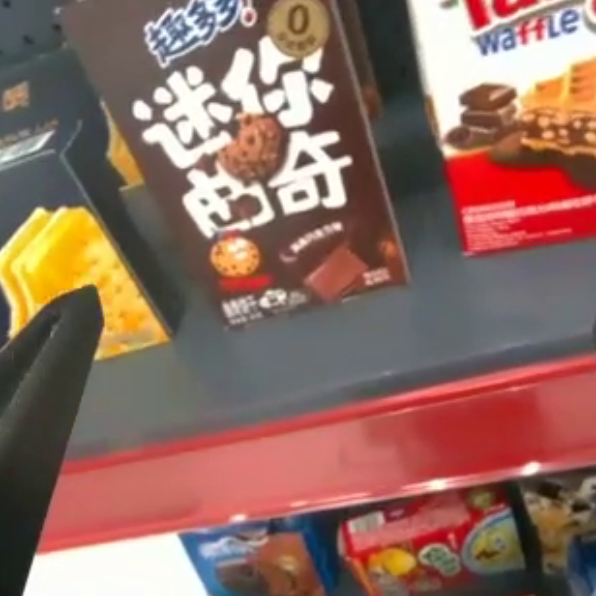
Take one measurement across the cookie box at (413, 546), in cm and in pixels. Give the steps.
Actual size ≈ 15.6 cm
Edge pixels: (349, 563), (514, 520)
Apparent size = √((514 - 349)² + (563 - 520)²) = 171 px
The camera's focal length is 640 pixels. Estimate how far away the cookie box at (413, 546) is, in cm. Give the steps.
Depth = focal length × actual size / apparent size = 640 × 15.6 / 171 = 58.4 cm
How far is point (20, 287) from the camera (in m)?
0.296
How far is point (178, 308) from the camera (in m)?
0.324
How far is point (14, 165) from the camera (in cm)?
25.3
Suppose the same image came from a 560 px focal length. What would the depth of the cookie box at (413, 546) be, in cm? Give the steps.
Depth = focal length × actual size / apparent size = 560 × 15.6 / 171 = 51.1 cm
